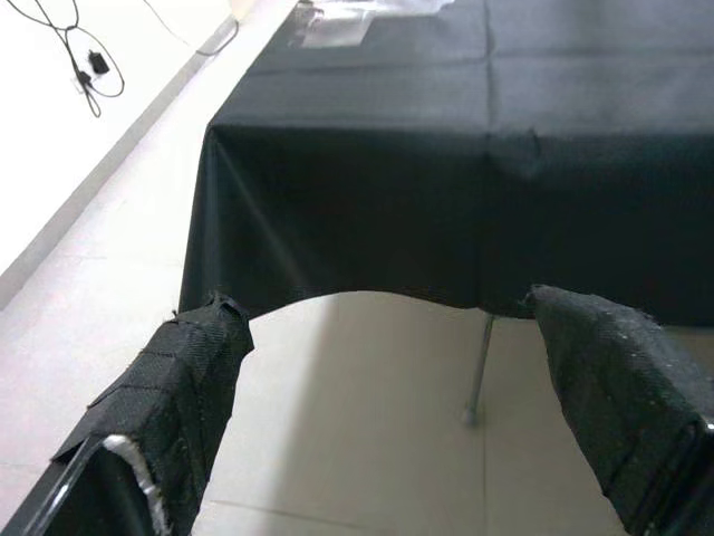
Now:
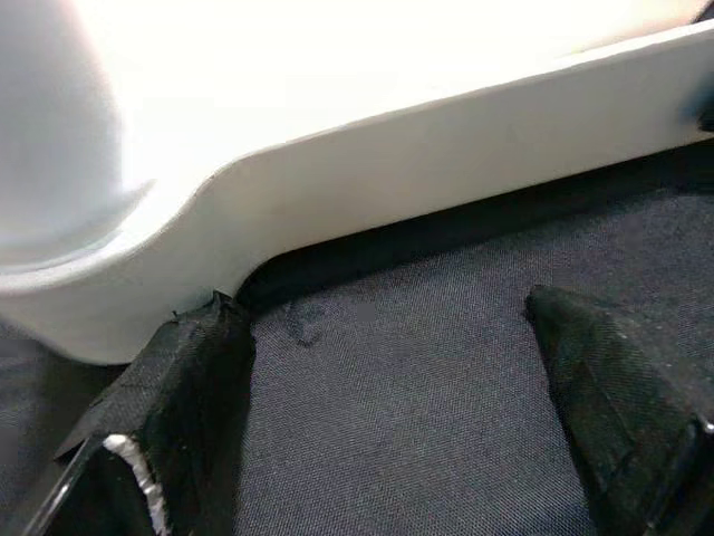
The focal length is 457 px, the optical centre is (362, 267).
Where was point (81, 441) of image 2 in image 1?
on the gripper
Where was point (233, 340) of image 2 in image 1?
on the gripper
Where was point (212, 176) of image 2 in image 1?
out of view
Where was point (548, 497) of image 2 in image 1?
out of view
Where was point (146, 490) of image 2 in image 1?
on the gripper
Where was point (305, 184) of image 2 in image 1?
out of view
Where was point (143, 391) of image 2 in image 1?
on the gripper
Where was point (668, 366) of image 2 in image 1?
on the gripper
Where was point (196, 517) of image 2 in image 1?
on the gripper
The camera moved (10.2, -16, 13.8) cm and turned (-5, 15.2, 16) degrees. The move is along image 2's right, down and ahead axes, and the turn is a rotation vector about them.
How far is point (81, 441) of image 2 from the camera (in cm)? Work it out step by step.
In image 1: it moves with the camera, so can't triangulate
Depth by eye ~ 5.8 cm
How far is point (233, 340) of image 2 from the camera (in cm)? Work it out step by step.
In image 1: it moves with the camera, so can't triangulate
Depth by eye ~ 9.6 cm
